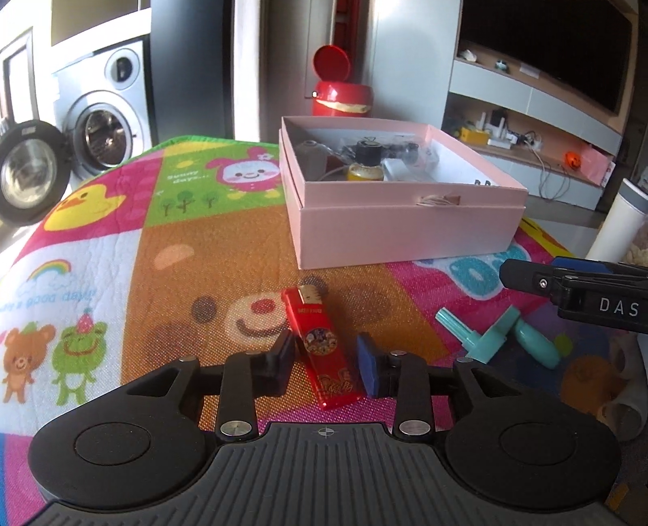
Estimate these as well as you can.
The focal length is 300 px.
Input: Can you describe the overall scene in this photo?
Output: A dark gripper reaches toward a small red object on a surface covered with bright cartoon animal patches. An open pink container full of assorted items sits behind it, with a teal plastic item to the right. In the background are a front-loading washing machine and a wall-mounted screen above pale cabinets.
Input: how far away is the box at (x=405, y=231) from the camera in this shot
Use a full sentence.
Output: From the lens, the box at (x=405, y=231) is about 8.4 in away.
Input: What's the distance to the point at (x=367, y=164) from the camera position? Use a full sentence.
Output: Along the camera's viewing axis, the point at (x=367, y=164) is 8.6 in out.
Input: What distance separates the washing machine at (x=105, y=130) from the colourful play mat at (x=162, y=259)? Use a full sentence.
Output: The estimated distance from the colourful play mat at (x=162, y=259) to the washing machine at (x=105, y=130) is 55.6 in.
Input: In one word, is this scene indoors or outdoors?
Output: Indoors
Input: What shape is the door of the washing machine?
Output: The washing machine's door is round.
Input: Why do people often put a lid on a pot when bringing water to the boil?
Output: A lid traps heat, so the water boils faster.
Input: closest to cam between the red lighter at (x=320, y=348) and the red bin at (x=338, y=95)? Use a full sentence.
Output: Between the red bin at (x=338, y=95) and the red lighter at (x=320, y=348), the nearer to the camera turns out to be the red lighter.
